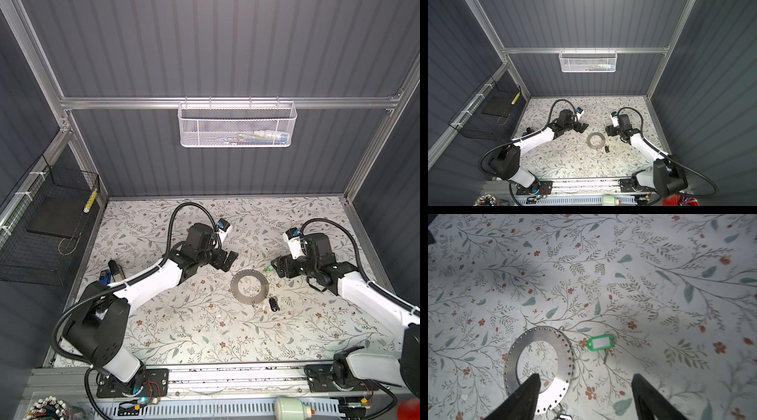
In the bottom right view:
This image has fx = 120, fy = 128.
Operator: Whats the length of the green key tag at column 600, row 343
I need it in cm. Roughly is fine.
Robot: 5 centimetres
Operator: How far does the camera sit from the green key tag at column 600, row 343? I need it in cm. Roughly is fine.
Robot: 20 centimetres
